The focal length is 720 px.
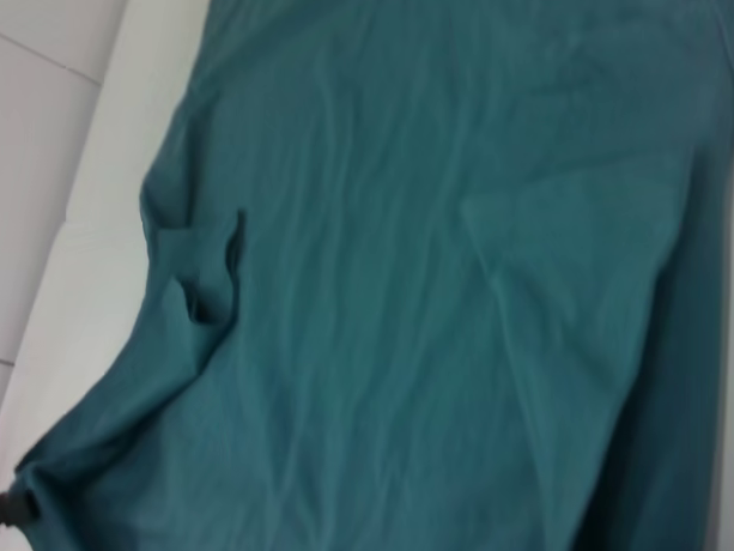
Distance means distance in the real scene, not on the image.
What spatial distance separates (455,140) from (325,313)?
0.11 meters

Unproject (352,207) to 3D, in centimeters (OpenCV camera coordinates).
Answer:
(-0.8, -3.6, 38.5)

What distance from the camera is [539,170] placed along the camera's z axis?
0.29m

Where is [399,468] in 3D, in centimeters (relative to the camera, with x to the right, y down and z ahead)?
(1.3, 7.8, 29.2)

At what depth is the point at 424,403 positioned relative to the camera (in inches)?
11.56

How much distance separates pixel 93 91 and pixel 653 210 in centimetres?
91.6

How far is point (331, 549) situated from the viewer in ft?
1.00

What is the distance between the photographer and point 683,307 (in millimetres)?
224

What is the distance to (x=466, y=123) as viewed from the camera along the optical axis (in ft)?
1.10

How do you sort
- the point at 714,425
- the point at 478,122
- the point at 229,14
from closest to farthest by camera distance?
1. the point at 714,425
2. the point at 478,122
3. the point at 229,14

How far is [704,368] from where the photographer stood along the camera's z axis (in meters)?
0.21

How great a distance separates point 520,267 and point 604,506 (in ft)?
0.30

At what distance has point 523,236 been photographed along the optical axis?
0.917 feet

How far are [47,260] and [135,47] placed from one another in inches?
11.12

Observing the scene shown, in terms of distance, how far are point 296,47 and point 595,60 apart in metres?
0.28

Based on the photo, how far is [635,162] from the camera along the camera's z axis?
0.827 ft

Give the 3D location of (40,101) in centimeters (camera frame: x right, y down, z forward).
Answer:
(-41.7, -22.3, 94.7)

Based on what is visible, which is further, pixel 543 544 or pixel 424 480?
pixel 424 480

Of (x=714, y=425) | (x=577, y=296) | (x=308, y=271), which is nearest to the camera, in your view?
(x=714, y=425)

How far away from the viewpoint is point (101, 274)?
710 mm

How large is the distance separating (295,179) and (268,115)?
0.09 meters

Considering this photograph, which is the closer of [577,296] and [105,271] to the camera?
[577,296]

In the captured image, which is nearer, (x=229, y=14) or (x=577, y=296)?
(x=577, y=296)
